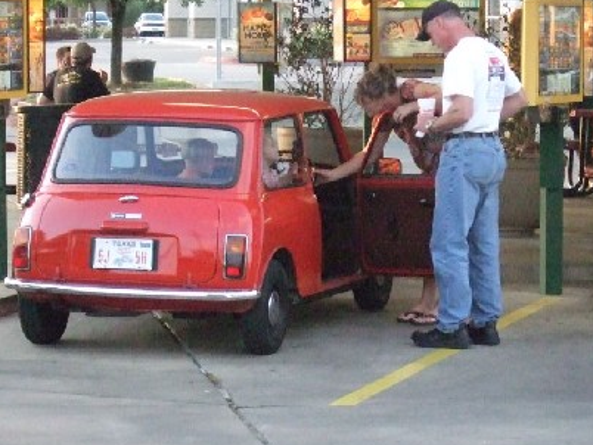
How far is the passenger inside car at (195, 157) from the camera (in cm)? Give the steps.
Opposite edges: (201, 137), (193, 181)
True span ≈ 25.5 cm
Span in pixels = √((201 − 193)² + (181 − 137)²) = 45 px
Focal length ≈ 1930 px
Depth = focal length × true span ÷ span in pixels = 1930 × 25.5 ÷ 45 = 1093.7 cm
